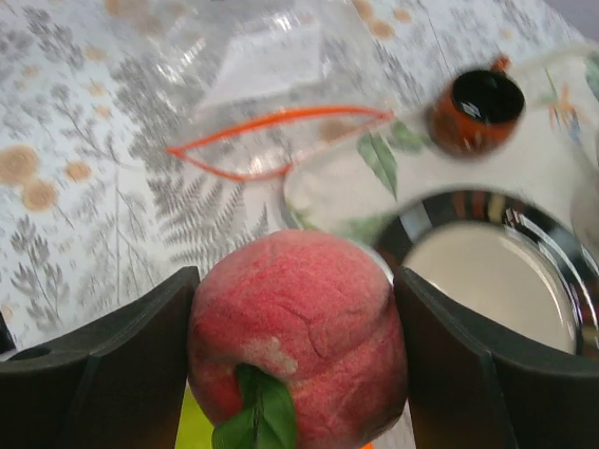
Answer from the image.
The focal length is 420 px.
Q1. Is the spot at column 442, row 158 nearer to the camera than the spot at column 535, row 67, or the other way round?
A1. Between the spot at column 535, row 67 and the spot at column 442, row 158, the lens is nearest to the spot at column 442, row 158.

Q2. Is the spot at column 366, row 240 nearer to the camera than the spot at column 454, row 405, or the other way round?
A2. Between the spot at column 454, row 405 and the spot at column 366, row 240, the lens is nearest to the spot at column 454, row 405.

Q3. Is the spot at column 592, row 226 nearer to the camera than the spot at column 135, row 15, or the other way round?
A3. Between the spot at column 135, row 15 and the spot at column 592, row 226, the lens is nearest to the spot at column 592, row 226.

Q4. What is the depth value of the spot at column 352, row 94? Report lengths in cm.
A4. Seen from the camera, the spot at column 352, row 94 lies at a depth of 44.6 centimeters.

